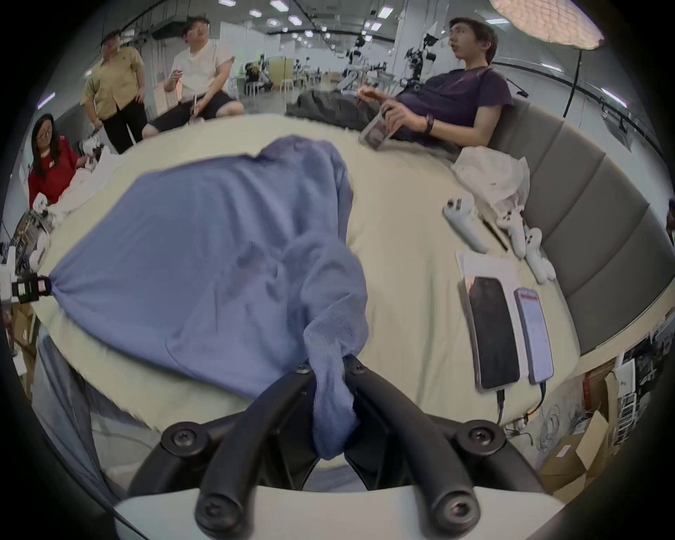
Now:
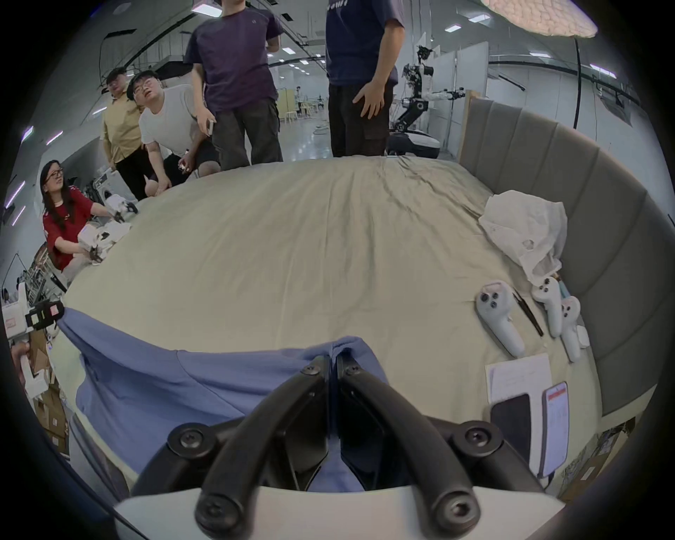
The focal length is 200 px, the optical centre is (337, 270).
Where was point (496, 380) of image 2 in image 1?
[466, 263]
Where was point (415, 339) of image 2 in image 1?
[391, 218]
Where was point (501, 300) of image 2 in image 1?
[464, 204]
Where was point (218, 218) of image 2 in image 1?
[222, 144]
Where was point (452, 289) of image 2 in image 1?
[423, 197]
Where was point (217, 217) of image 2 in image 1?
[221, 144]
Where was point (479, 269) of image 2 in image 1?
[447, 193]
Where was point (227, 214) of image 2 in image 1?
[231, 142]
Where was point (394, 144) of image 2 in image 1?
hidden
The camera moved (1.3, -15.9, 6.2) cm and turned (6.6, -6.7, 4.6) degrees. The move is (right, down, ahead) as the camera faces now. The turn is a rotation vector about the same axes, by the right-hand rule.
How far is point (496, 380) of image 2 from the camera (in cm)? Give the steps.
In image 1: (466, 263)
Lens distortion: too large to triangulate
Depth by eye: about 19.9 cm
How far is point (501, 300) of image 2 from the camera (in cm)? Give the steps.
In image 1: (464, 204)
Lens distortion: too large to triangulate
Depth by eye: about 24.4 cm
